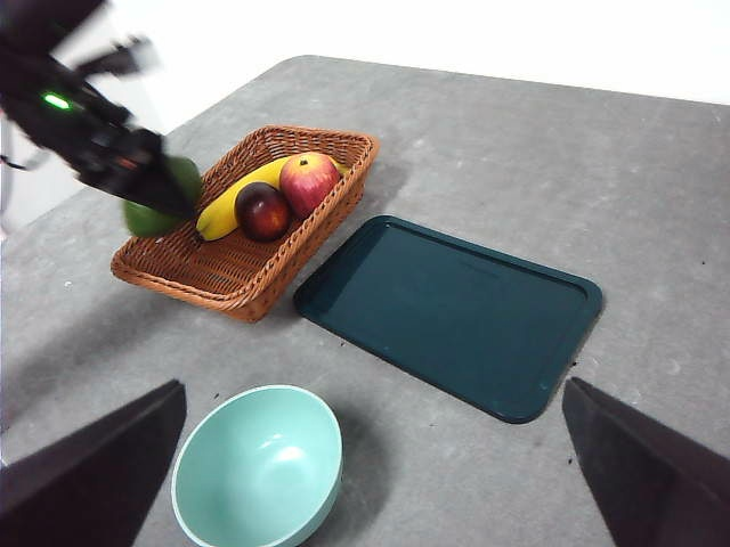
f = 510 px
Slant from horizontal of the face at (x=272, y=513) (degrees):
11
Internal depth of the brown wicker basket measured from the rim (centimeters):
5.6
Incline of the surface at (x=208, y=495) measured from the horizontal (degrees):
61
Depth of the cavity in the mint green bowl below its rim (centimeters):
4.9
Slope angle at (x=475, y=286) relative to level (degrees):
0
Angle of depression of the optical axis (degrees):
44
